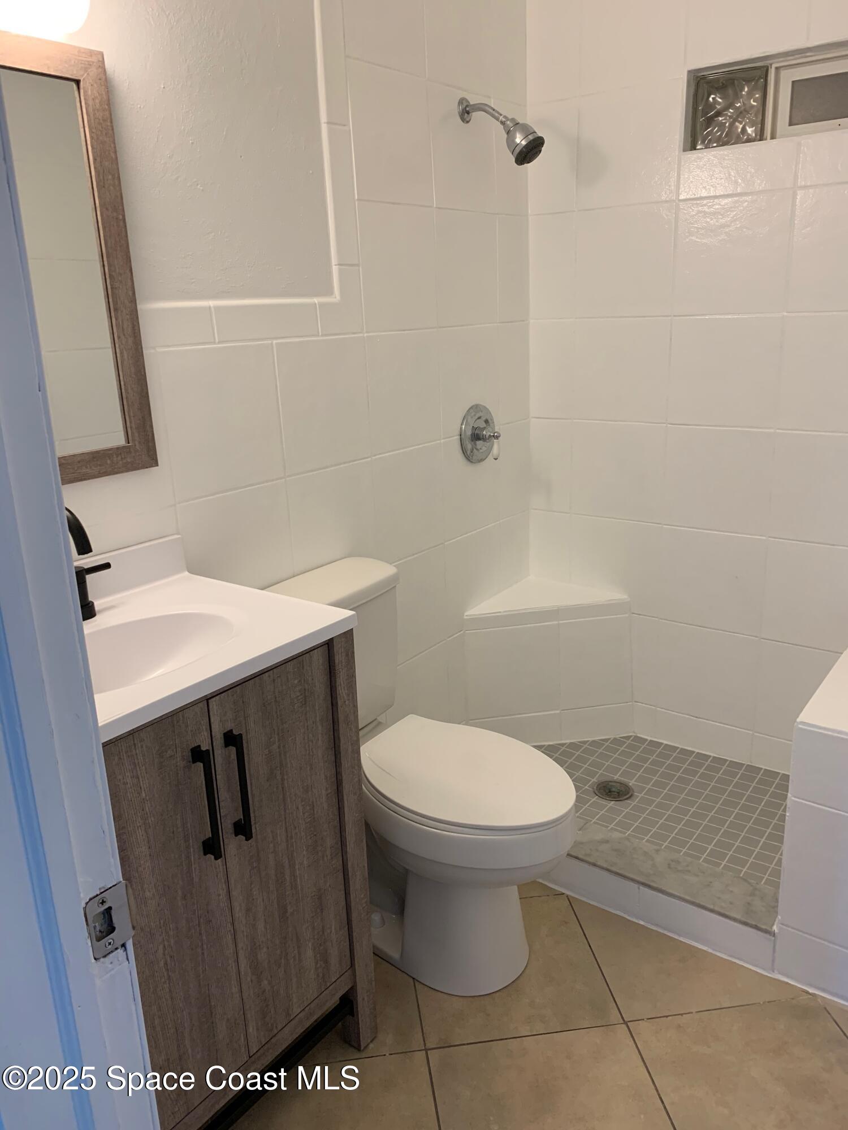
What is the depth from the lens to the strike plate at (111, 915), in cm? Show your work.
Edges: (121, 880), (97, 960)
Physical size across the line of sight ≈ 7.0 cm
Size in the image = √((121 − 97)² + (960 − 880)²) = 84 px
Focal length ≈ 850 px
Distance from the camera = focal length × physical size / size in the image = 850 × 7.0 / 84 = 70.8 cm
